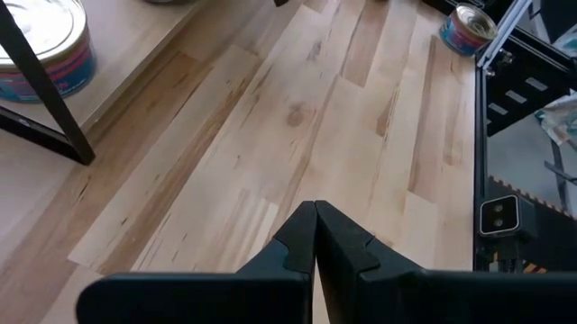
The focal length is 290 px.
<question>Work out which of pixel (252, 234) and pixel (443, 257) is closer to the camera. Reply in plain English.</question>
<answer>Looks like pixel (252, 234).</answer>
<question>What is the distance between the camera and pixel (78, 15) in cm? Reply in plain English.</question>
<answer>20.9 centimeters, roughly.</answer>
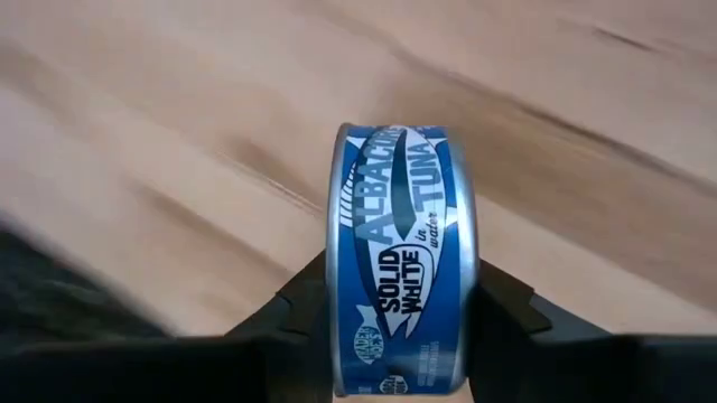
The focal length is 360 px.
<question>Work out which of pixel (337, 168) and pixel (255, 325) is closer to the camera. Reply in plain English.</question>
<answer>Looks like pixel (255, 325).</answer>
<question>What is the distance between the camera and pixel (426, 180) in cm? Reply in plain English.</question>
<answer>8.4 centimeters, roughly.</answer>
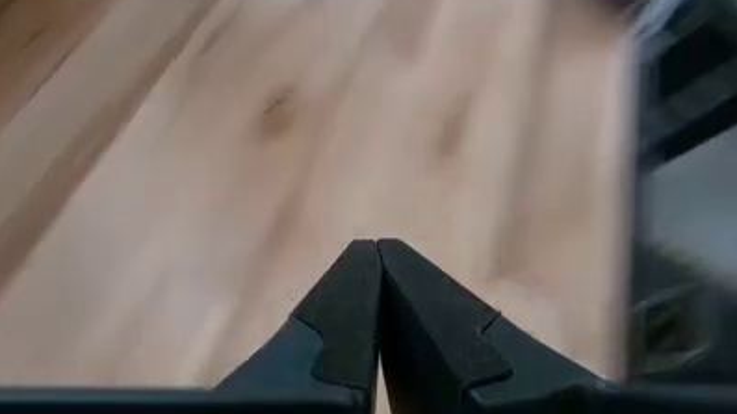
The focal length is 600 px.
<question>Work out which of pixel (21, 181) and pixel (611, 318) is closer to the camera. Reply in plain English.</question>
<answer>Looks like pixel (21, 181).</answer>
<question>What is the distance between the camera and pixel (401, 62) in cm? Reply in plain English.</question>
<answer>40.4 centimeters, roughly.</answer>
